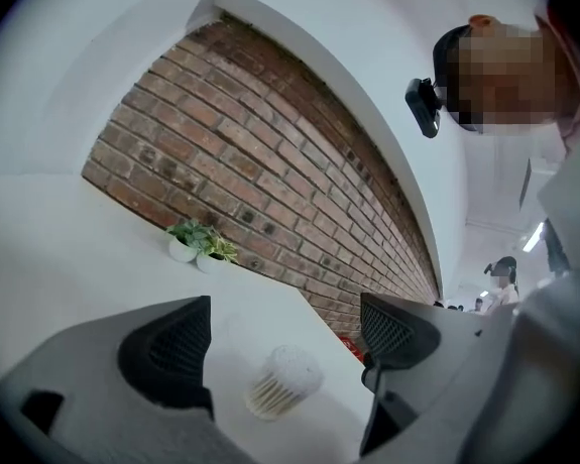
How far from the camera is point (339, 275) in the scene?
67.8 cm

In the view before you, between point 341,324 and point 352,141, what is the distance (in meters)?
0.95

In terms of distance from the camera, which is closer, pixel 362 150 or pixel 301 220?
pixel 301 220

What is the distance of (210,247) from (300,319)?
0.907 ft

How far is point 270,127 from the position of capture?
1.299 ft

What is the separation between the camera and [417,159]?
1.743ft

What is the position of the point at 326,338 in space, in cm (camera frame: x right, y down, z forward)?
(8.9, 26.2, 33.0)

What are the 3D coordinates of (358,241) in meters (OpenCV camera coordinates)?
(0.322, 0.047, 0.681)

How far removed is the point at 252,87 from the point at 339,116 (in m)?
0.34

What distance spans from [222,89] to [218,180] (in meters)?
0.27

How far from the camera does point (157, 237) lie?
0.29 metres

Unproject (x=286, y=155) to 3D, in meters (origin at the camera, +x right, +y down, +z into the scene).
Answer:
(-0.009, -0.238, 0.440)

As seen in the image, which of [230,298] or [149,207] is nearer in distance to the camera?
[230,298]

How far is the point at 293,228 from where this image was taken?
509 millimetres

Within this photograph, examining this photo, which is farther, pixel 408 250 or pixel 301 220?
pixel 408 250

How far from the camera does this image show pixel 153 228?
30.5cm

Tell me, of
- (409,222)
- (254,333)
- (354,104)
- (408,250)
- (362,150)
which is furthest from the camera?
(408,250)

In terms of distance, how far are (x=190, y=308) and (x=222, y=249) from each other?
269 millimetres

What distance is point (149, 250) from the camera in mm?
232

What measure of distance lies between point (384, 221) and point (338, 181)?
41.0 cm

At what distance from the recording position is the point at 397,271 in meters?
0.99

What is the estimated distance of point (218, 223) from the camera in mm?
401

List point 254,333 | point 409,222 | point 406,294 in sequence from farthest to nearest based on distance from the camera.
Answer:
1. point 406,294
2. point 409,222
3. point 254,333
